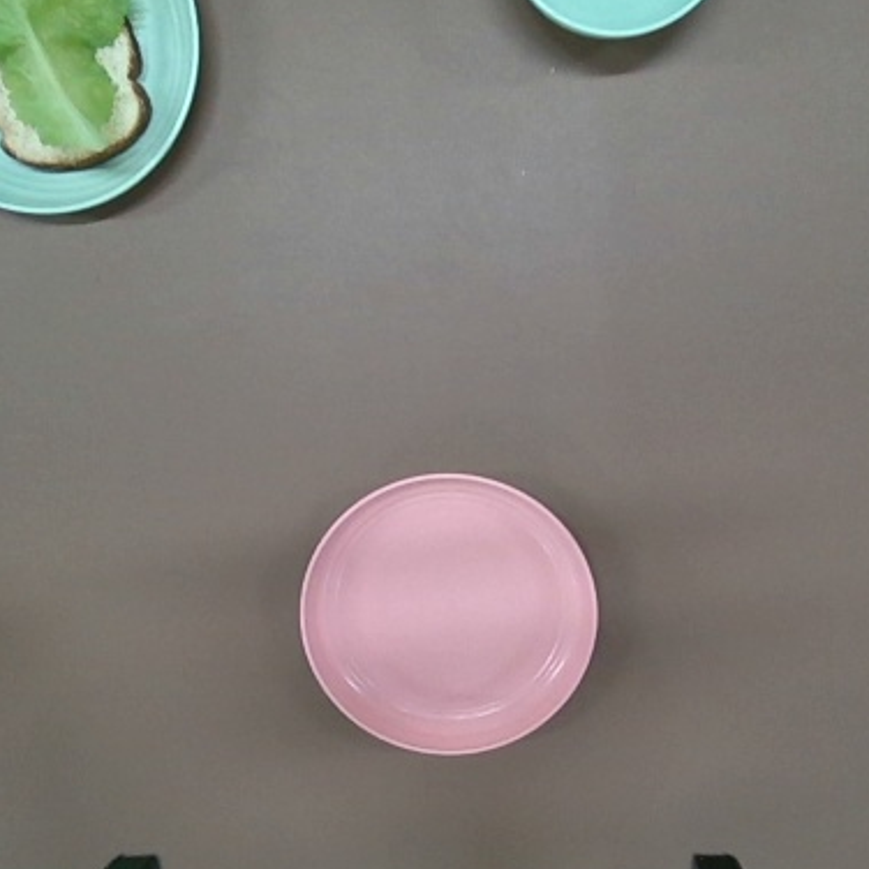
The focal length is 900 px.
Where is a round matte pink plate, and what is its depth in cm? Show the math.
Location: (449, 595)
Endpoints: (347, 512), (549, 715)
Size in pixels = √((549 − 347)² + (715 − 512)²) = 286 px
True size ≈ 19.6 cm
Depth = focal length × true size / size in pixels = 900 × 19.6 / 286 = 61.7 cm
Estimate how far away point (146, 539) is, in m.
0.61
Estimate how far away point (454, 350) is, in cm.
57.9
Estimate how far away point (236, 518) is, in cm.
60.6
